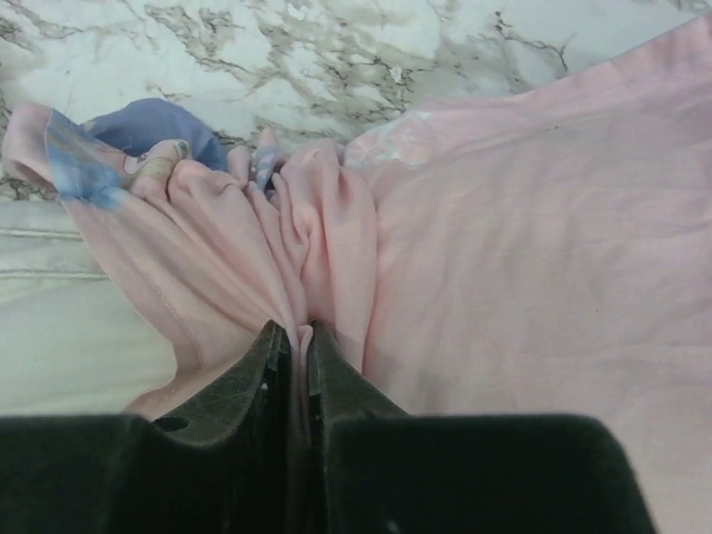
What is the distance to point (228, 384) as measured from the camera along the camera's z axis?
0.092 meters

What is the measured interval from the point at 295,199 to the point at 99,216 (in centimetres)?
7.0

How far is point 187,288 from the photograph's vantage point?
0.155 meters

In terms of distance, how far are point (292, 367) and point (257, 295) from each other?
0.032 metres

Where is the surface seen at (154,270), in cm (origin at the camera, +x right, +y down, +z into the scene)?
(-6.7, 0.1, 15.5)

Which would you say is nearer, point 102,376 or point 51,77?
point 102,376

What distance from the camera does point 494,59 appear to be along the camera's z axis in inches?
14.04

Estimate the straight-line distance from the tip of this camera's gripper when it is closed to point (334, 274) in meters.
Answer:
0.031

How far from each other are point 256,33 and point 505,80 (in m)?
0.185

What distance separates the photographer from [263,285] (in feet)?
0.524

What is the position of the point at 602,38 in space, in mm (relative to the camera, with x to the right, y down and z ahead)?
(176, -164, 359)

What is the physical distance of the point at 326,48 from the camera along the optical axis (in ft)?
1.155

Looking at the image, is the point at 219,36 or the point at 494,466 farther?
the point at 219,36

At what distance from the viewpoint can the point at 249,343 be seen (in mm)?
156

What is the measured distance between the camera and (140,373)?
0.493ft

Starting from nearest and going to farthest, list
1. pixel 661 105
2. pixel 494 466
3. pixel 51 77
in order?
1. pixel 494 466
2. pixel 661 105
3. pixel 51 77

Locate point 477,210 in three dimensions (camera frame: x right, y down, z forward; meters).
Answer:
(0.054, -0.025, 0.223)

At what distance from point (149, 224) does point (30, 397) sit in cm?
6.9

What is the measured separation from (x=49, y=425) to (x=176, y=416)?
47 mm

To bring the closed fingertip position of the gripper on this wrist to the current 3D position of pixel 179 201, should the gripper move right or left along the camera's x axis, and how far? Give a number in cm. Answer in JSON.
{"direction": "left", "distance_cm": 4.9}

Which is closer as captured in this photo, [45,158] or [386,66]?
[45,158]

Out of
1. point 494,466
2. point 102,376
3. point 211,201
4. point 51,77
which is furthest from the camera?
point 51,77

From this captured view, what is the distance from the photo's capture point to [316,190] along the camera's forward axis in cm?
19.1

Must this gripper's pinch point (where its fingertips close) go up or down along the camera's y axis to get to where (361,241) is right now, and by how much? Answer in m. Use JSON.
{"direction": "up", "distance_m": 0.029}

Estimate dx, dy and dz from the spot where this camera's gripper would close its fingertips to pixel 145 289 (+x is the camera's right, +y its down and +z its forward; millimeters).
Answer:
(-52, -12, 3)

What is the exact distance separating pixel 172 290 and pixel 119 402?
0.128 ft

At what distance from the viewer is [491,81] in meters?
0.357
